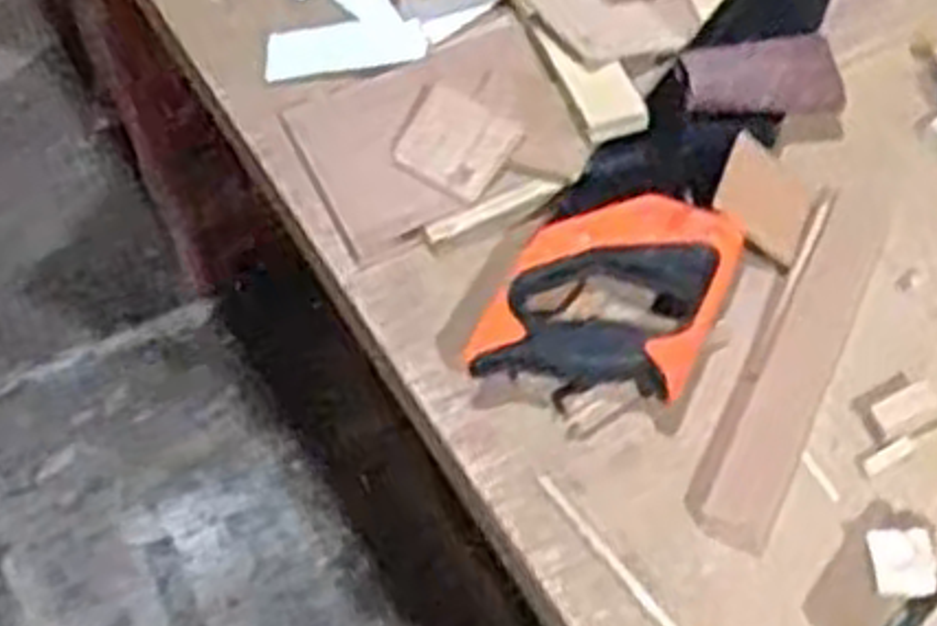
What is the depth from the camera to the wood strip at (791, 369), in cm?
80.0
